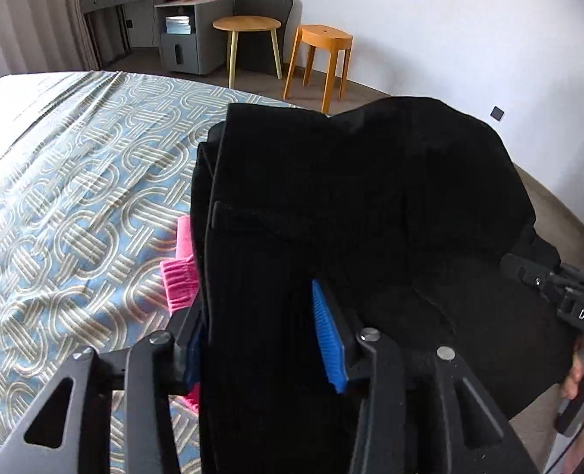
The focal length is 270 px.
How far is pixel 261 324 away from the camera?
0.087 m

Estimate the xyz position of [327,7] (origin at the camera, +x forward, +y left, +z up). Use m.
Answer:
(1.126, -0.260, 1.343)

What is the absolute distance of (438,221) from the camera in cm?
12.7

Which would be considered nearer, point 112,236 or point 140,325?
point 140,325

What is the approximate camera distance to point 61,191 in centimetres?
23.3

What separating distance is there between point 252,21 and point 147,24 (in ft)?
3.716

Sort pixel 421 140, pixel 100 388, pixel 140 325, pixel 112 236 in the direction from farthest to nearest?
1. pixel 112 236
2. pixel 140 325
3. pixel 421 140
4. pixel 100 388

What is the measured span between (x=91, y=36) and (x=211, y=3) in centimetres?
122.6

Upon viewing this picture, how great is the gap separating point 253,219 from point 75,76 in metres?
0.680

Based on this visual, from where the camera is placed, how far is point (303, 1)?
1135 millimetres

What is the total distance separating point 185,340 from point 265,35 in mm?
1762

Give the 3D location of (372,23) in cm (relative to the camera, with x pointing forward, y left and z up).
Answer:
(113.1, -51.5, 122.9)

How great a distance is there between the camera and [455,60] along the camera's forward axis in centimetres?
111.1

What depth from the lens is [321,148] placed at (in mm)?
99

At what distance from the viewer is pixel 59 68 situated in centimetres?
112.6

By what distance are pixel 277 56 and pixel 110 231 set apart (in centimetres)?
163.3

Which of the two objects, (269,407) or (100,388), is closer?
(100,388)

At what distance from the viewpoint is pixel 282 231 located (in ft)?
0.308

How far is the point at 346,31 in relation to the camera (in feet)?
4.034

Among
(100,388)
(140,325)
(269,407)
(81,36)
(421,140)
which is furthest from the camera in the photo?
(81,36)

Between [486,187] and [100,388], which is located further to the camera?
[486,187]

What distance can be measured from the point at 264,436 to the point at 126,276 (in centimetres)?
18.6

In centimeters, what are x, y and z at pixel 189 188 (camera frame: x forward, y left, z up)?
(25.6, 10.5, 5.0)
